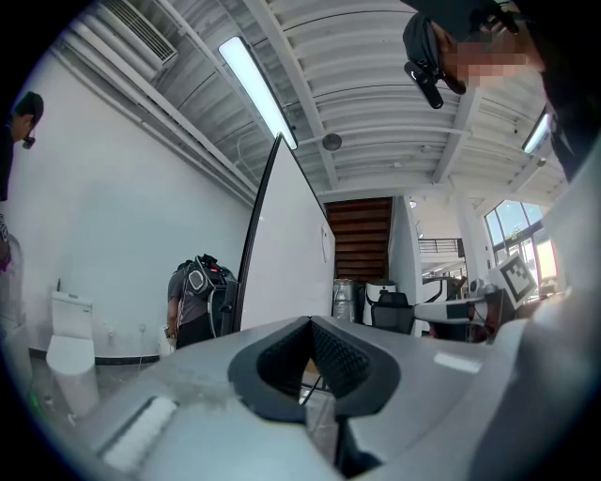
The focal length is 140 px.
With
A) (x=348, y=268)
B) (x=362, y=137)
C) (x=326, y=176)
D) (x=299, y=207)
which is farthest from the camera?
(x=348, y=268)

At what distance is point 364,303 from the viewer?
2.402 metres

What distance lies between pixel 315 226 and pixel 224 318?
2.305 ft

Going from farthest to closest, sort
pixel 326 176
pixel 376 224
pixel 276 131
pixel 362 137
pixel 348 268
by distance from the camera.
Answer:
pixel 348 268, pixel 376 224, pixel 326 176, pixel 362 137, pixel 276 131

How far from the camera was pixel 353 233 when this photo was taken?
2.926 meters

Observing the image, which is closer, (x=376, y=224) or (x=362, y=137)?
(x=362, y=137)

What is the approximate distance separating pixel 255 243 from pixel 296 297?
349mm

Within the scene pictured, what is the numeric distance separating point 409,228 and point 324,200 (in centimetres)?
144.6

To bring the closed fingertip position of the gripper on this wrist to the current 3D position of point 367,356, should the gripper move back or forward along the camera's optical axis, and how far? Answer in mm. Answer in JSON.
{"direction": "back", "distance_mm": 64}

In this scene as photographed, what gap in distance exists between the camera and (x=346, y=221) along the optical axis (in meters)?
2.759

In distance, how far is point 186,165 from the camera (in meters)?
1.644

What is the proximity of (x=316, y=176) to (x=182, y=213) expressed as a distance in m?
2.172

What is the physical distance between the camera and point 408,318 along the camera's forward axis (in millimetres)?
1175

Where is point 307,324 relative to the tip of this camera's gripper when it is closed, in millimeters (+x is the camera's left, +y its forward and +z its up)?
(5, -16, -6)

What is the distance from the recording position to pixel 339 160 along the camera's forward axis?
6.115 ft

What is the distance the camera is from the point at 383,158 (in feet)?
5.505

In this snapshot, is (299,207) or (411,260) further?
(411,260)

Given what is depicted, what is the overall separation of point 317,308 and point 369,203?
6.988 ft

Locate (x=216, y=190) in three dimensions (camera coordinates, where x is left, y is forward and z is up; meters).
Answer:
(1.521, 2.163, 0.914)

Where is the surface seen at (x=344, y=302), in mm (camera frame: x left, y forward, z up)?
(-752, 2468, -1126)

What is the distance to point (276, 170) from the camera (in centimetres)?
47.0

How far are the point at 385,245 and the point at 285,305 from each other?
296.1cm

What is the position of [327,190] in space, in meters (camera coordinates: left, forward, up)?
(-0.393, 2.266, 0.875)

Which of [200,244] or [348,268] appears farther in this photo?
[348,268]

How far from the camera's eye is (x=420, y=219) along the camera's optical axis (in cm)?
260.3

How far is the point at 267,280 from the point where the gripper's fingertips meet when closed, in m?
0.331

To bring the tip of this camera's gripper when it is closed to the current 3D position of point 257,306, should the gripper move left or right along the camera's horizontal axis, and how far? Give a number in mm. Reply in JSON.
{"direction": "left", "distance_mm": 135}
